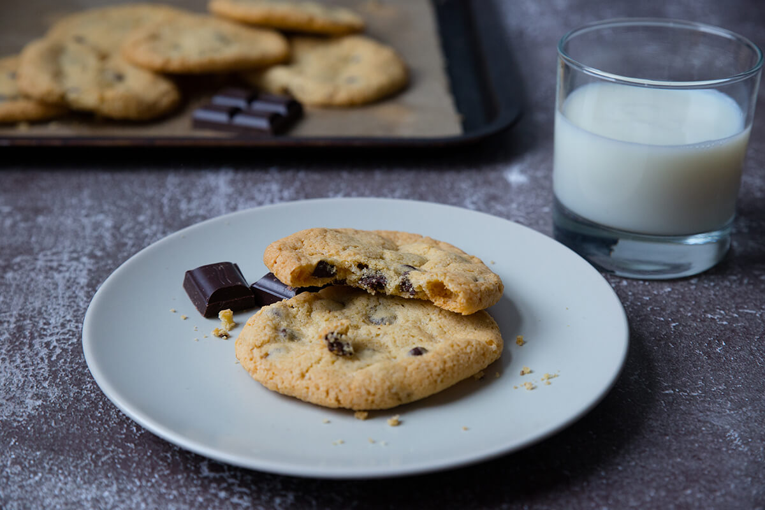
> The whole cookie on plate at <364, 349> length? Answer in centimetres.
About 9.5 cm
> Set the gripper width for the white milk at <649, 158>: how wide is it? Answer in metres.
About 0.078 m
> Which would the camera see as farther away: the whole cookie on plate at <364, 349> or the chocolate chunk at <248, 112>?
The chocolate chunk
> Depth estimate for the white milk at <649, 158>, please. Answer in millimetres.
About 472 mm
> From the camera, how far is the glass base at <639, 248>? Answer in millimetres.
About 495 mm
